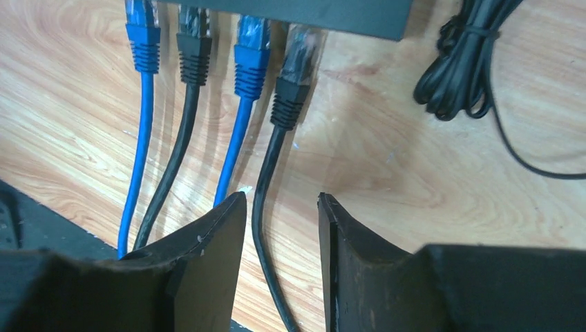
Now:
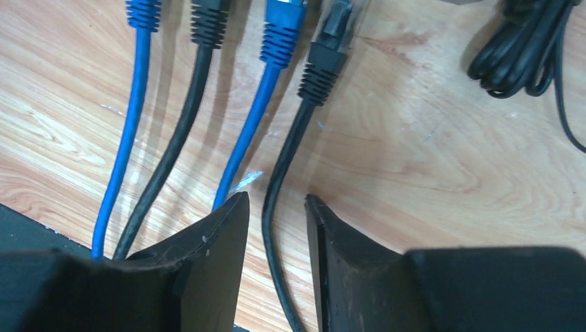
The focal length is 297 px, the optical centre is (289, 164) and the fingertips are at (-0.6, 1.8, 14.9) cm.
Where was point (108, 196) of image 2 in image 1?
[128, 205]
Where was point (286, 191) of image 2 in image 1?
[272, 204]
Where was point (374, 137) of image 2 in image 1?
[342, 156]
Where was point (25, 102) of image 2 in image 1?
[68, 129]
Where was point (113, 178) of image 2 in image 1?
[131, 189]
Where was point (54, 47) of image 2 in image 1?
[88, 86]
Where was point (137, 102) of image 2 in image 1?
[145, 129]
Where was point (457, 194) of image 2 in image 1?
[425, 209]
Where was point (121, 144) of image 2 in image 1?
[135, 161]
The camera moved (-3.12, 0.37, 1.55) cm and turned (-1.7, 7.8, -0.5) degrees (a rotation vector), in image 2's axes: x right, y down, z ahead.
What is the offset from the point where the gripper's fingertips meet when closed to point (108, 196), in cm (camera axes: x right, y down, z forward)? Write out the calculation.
Match in image 1: (128, 205)
Lens distortion: small
Corrected for the turn = (128, 205) rotated by (1.7, -7.8, 0.5) degrees = (72, 198)
Shift in x = 72 - 108 = -36 px
Pixels from centre = 72 - 289 = -217 px
Depth = (focal length · move right - pixels from centre · move ahead) / shift = (297 · (-3.12) - (-217) · 1.55) / (-36) = (-926.64 - (-336.35)) / (-36) = -590.29 / (-36) = 16.4 cm
Right of the camera = (x - centre x) · depth / focal length = (108 - 289) · 16.4 / 297 = -10.0 cm
Down from the camera = (y - centre y) · depth / focal length = (196 - 164) · 16.4 / 297 = 1.8 cm
From the fingertips = (right, down, depth) - fingertips = (-10.0, 1.8, 16.4) - (-0.6, 1.8, 14.9) = (-9.4, 0.0, 1.5) cm
Between the fingers? no
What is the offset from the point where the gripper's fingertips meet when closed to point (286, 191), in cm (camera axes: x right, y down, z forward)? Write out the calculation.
Match in image 1: (272, 204)
Lens distortion: small
Corrected for the turn = (272, 204) rotated by (1.7, -7.8, 0.5) degrees = (231, 195)
Shift in x = 231 - 286 = -55 px
Pixels from centre = 231 - 289 = -58 px
Depth = (focal length · move right - pixels from centre · move ahead) / shift = (297 · (-3.12) - (-58) · 1.55) / (-55) = (-926.64 - (-89.9)) / (-55) = -836.74 / (-55) = 15.2 cm
Right of the camera = (x - centre x) · depth / focal length = (286 - 289) · 15.2 / 297 = -0.2 cm
Down from the camera = (y - centre y) · depth / focal length = (191 - 164) · 15.2 / 297 = 1.4 cm
From the fingertips = (right, down, depth) - fingertips = (-0.2, 1.4, 15.2) - (-0.6, 1.8, 14.9) = (0.4, -0.4, 0.3) cm
Between the fingers? yes
